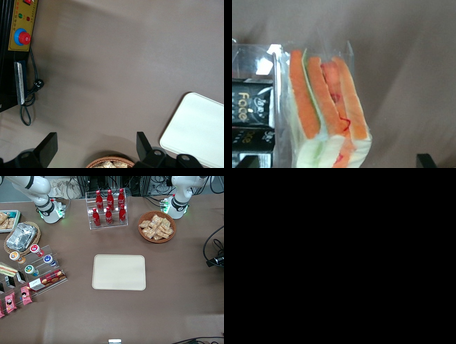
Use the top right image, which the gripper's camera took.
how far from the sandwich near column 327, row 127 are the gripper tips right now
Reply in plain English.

The sandwich near column 327, row 127 lies roughly 20 mm from the fingertips.

